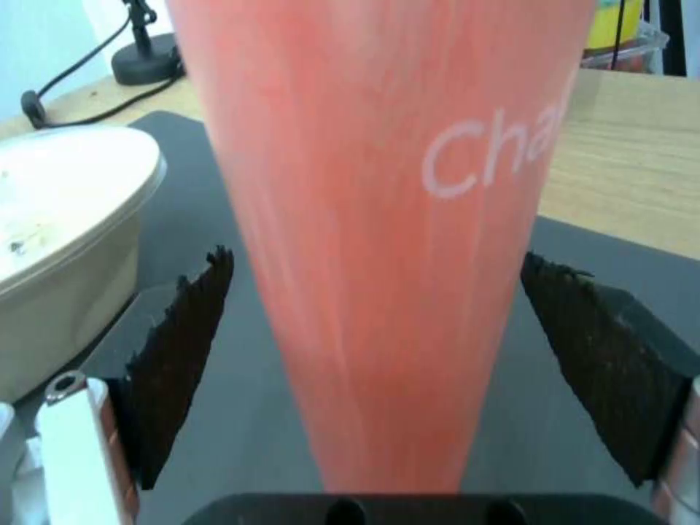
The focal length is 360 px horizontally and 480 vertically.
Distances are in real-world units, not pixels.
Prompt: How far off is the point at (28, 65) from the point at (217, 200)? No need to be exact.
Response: 91 cm

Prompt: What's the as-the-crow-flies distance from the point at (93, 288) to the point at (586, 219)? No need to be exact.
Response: 31 cm

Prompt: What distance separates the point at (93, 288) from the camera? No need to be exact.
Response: 20 cm

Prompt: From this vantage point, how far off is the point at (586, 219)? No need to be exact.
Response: 24 cm

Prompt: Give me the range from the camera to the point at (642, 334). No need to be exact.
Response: 8 cm

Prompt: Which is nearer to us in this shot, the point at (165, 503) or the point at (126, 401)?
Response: The point at (126, 401)

